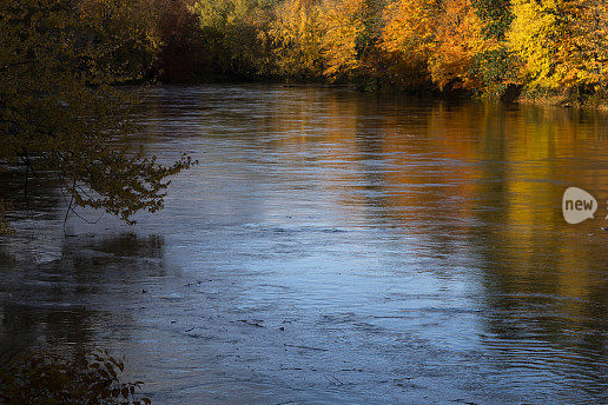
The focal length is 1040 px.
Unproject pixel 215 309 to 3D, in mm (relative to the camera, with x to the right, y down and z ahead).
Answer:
(-983, 1181, 11594)

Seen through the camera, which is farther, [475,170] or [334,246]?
[475,170]

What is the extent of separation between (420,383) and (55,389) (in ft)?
9.90

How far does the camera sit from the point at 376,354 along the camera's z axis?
31.5ft

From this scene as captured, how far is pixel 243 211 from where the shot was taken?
18.9m

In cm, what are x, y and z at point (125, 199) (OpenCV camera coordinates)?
(-268, -4, 1581)

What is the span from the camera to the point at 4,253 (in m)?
15.0

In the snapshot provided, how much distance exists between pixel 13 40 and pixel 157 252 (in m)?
3.52

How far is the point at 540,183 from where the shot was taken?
73.7 ft

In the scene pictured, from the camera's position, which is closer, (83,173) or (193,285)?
(193,285)

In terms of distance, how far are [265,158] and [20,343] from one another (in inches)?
731

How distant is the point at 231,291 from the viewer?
40.9ft

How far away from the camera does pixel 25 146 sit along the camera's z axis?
14421 millimetres

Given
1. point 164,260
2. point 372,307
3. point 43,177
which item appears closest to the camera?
point 372,307

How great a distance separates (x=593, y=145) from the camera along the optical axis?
31117mm

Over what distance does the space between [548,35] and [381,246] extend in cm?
4151

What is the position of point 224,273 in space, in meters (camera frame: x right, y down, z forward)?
(-1.02, 0.92, 13.50)

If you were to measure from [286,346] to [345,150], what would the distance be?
21.5 meters

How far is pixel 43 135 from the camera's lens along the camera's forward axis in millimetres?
14663

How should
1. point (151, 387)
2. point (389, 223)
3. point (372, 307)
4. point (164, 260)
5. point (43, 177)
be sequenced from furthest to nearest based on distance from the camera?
point (43, 177), point (389, 223), point (164, 260), point (372, 307), point (151, 387)

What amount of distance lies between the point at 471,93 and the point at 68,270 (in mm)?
55308

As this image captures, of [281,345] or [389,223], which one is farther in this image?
[389,223]

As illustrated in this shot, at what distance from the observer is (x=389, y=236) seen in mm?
16095
